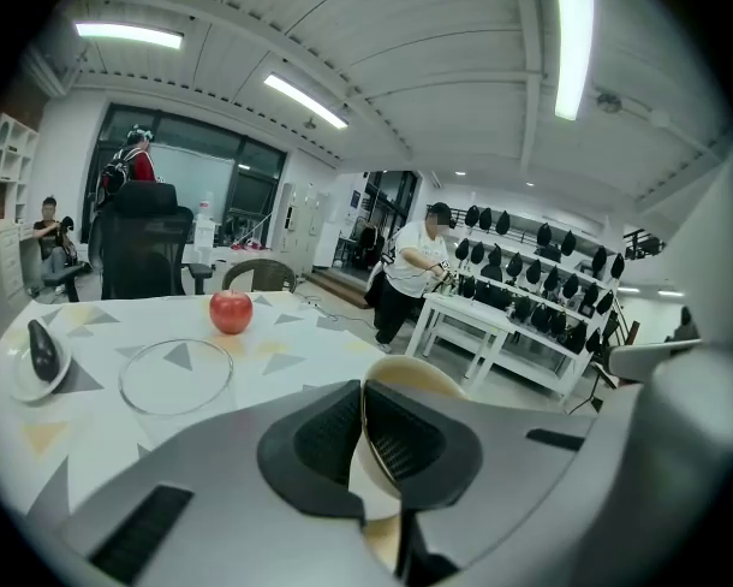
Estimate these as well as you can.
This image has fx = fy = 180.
Input: distance camera the surface at <272, 247>
I need it in meters. Return JSON.
Output: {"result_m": 3.3}
Input: Estimate how far from the lens the surface at <500, 197> is. I need it in meters. Return JSON.
Output: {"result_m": 5.7}
Input: The surface at <392, 288> is how far from the camera? I need it in meters. Return JSON.
Output: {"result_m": 1.7}
